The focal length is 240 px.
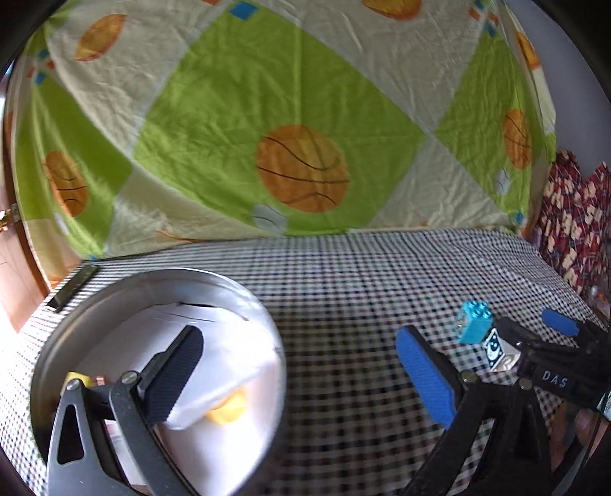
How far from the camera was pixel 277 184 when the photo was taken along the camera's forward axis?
0.379 metres

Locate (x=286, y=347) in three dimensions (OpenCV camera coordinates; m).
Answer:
(-0.013, 0.090, 0.231)

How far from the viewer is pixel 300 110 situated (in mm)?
311

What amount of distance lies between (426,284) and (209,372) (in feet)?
1.005

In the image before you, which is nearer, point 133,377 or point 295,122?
point 133,377

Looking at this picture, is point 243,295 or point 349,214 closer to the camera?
point 243,295

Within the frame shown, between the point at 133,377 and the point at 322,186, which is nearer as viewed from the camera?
the point at 133,377

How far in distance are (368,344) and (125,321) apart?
0.306 meters

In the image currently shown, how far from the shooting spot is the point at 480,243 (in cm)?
39.4

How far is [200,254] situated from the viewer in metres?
0.410

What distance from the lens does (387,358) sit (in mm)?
209

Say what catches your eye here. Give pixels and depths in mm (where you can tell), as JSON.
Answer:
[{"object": "round metal tin", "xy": [49, 366]}, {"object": "dark phone", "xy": [72, 292]}, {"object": "yellow block", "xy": [73, 375]}, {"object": "clear plastic box", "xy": [233, 366]}, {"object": "basketball-print sheet", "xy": [301, 168], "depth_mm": 366}]

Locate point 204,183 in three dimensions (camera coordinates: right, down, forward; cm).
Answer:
(-16.4, -13.5, 36.8)

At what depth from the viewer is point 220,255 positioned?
0.403m

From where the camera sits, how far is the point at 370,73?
280 mm

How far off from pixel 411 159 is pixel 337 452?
447 mm

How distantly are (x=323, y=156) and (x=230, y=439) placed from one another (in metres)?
0.394

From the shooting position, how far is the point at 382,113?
0.321m
